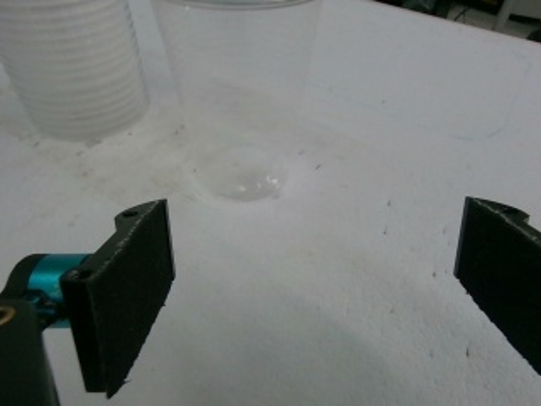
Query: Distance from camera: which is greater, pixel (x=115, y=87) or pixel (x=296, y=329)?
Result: Pixel (x=115, y=87)
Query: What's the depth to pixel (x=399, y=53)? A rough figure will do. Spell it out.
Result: Thirty-one centimetres
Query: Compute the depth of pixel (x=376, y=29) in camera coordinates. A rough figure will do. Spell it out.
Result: Thirty-four centimetres
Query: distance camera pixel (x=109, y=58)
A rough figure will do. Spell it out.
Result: Nineteen centimetres
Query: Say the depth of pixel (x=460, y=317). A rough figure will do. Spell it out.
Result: Fourteen centimetres
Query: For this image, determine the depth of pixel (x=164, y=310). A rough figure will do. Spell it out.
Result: Fourteen centimetres
